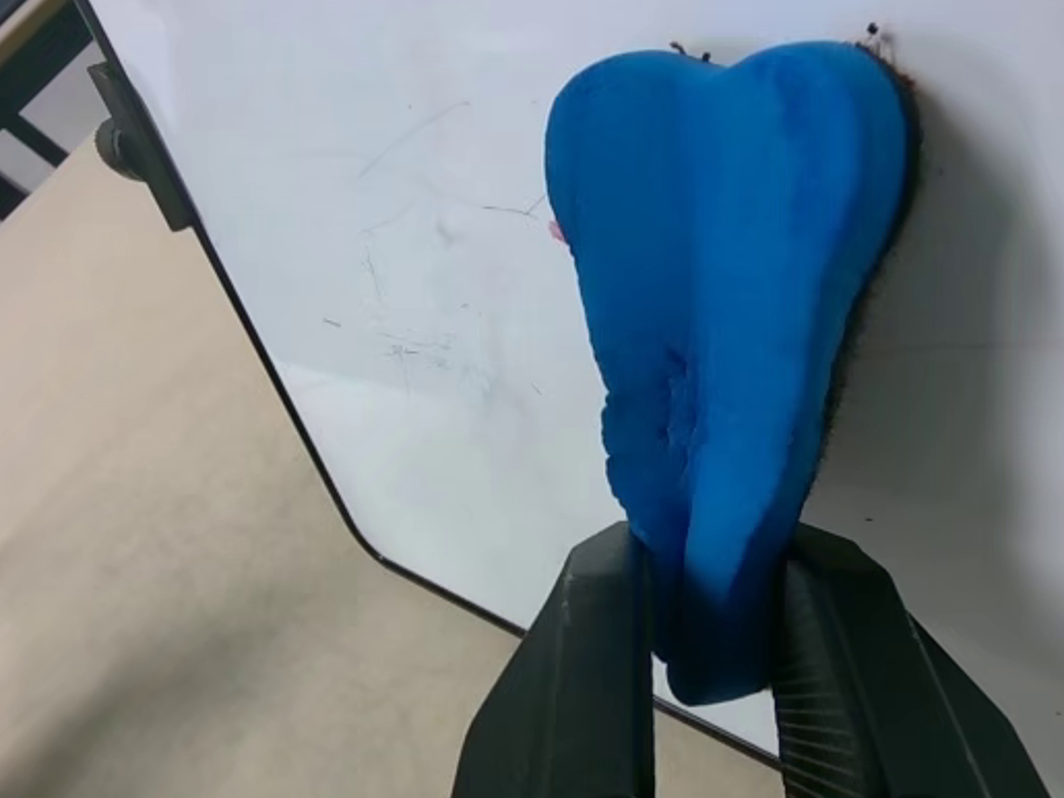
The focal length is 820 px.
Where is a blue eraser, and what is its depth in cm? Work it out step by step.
Pixel: (726, 201)
Endpoints: (724, 66), (760, 687)
Span in the image = √((760 − 724)² + (687 − 66)²) = 622 px
Physical span ≈ 6.3 cm
Depth = focal length × physical span ÷ span in the image = 820 × 6.3 ÷ 622 = 8.3 cm
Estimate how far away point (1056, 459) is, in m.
0.086
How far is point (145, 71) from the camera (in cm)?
15.7
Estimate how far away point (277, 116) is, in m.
0.141
